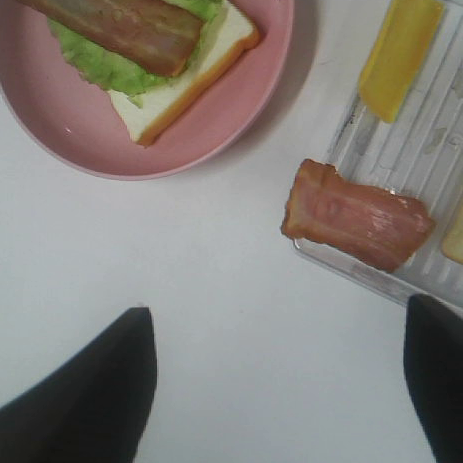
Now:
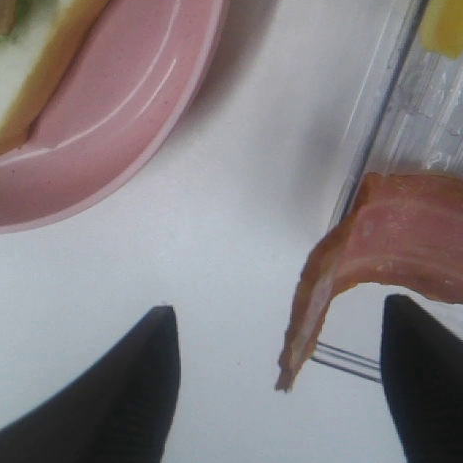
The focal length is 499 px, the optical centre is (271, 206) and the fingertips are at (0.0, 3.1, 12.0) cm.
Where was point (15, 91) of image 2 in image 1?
[162, 109]
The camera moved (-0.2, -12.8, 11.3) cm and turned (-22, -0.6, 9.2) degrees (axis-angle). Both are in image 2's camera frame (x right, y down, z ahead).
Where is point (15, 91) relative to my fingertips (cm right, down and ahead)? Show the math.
In image 1: (162, 109)
Lens distortion: small
Without the rotation = (162, 109) rotated by (22, 0.6, -9.2) degrees = (117, -93)
Parallax in y = -93 - 91 = -184 px
Pixels from centre = -93 - 206 = -299 px
Depth = (focal length * move down - pixels from centre * move ahead) / parallax = (499 * (-12.8) - (-299) * 11.3) / (-184) = (-6387.2 - (-3378.7)) / (-184) = -3008.5 / (-184) = 16.4 cm
Right of the camera = (x - centre x) * depth / focal length = (15 - 271) * 16.4 / 499 = -8.4 cm
Down from the camera = (y - centre y) * depth / focal length = (91 - 206) * 16.4 / 499 = -3.8 cm
From the fingertips = (right, down, depth) - fingertips = (-8.4, -3.8, 16.4) - (0.0, 3.1, 12.0) = (-8.4, -6.9, 4.4) cm
Between the fingers? no
